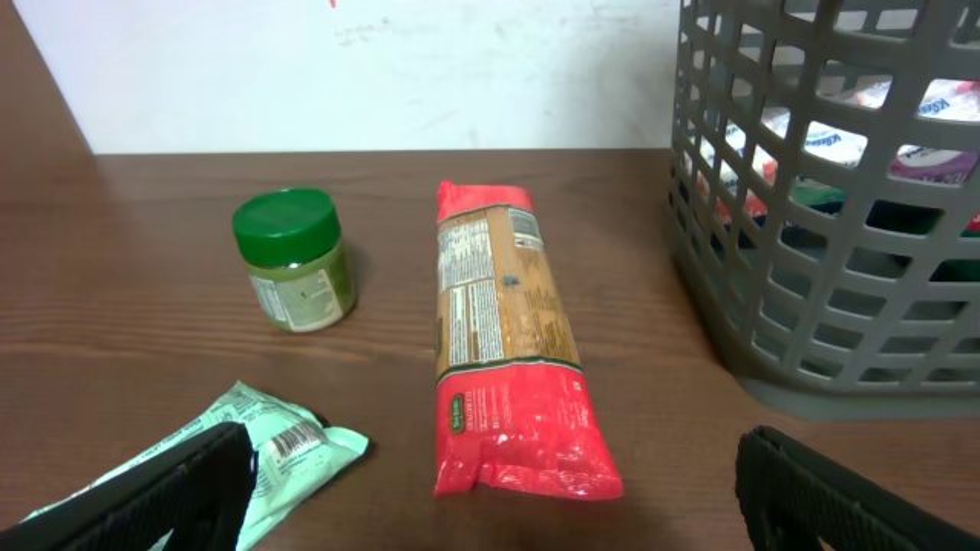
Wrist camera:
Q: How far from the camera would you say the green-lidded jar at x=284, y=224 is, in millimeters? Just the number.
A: 316
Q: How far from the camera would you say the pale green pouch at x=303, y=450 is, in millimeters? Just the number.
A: 240
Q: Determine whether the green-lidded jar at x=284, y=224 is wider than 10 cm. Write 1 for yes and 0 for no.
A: 0
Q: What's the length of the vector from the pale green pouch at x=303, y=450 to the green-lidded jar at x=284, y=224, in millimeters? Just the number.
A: 147
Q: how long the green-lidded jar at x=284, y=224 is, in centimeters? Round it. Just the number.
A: 10
